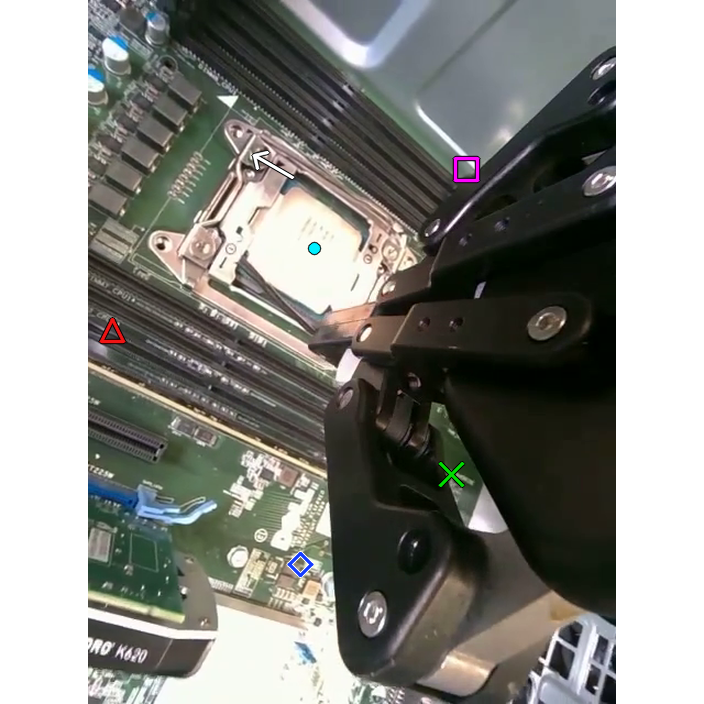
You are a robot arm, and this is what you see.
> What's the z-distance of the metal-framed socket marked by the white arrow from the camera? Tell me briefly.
It's roughly 172 mm from the lens.
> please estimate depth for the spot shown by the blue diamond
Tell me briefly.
Depth: 181 mm.
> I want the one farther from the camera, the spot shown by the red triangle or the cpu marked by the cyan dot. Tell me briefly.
The cpu marked by the cyan dot.
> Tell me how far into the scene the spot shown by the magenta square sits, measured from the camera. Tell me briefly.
Maybe 222 mm.
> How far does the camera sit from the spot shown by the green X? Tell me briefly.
I'd say 218 mm.
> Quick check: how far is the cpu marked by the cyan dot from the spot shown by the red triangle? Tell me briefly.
Somewhere around 82 mm.
